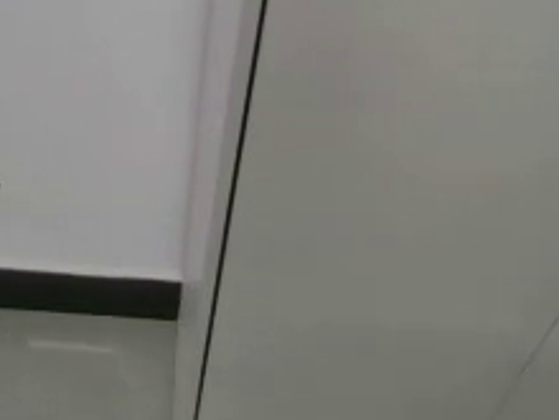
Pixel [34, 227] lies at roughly 0.99 metres from the camera.
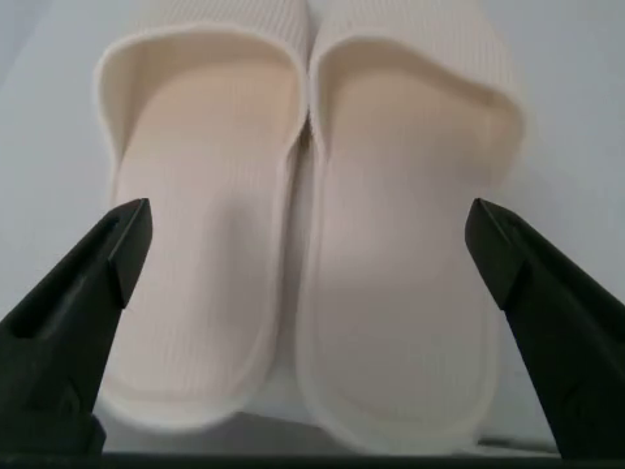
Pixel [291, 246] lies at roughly 0.19 metres from the camera.
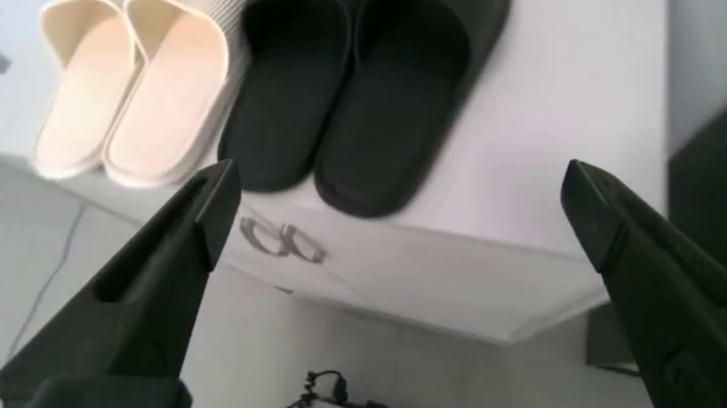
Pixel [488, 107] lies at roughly 0.34 metres from the camera.
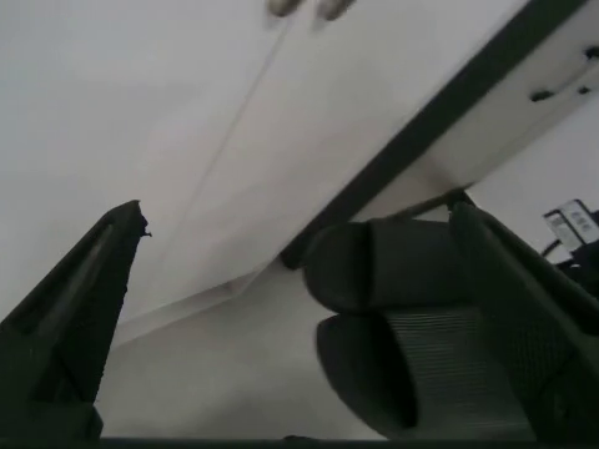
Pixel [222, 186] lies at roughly 0.42 metres from the camera.
